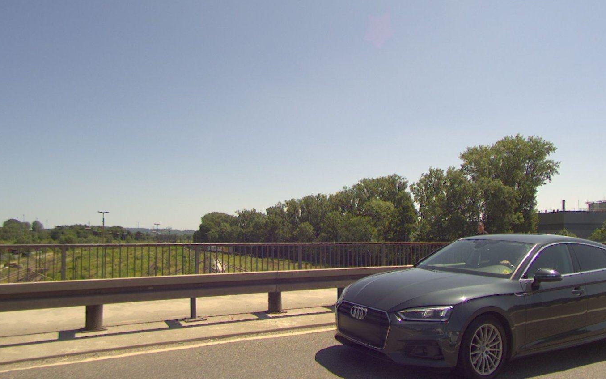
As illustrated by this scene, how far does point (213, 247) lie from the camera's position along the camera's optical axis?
30.5 ft

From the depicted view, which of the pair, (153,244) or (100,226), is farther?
(100,226)

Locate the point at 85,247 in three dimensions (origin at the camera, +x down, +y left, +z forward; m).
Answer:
(1.02, 3.99, 7.91)

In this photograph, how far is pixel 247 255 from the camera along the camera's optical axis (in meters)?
9.54

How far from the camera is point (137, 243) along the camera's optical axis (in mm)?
8320

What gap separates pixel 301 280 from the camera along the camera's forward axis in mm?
6869

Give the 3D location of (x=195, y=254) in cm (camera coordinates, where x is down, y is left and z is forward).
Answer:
(130, 225, 907)

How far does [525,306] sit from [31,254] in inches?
305

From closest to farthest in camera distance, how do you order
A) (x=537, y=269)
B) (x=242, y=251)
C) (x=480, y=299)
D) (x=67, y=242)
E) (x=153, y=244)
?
(x=480, y=299)
(x=537, y=269)
(x=67, y=242)
(x=153, y=244)
(x=242, y=251)

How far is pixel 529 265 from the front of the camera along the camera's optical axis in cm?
500

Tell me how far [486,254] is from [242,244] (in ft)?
16.6

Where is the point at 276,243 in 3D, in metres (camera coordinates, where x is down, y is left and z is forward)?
(1.20, 0.63, 10.16)

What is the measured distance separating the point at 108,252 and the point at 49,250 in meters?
0.98

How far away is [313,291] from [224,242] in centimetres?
220

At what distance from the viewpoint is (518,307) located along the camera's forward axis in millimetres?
4708

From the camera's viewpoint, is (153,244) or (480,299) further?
(153,244)

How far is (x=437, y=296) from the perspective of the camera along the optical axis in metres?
4.38

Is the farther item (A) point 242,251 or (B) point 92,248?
(A) point 242,251

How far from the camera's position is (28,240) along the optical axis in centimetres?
755

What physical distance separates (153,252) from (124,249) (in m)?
0.55

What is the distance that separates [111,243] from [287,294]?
348 centimetres

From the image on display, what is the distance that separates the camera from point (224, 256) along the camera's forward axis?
939cm

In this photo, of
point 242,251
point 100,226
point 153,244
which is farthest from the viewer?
point 100,226
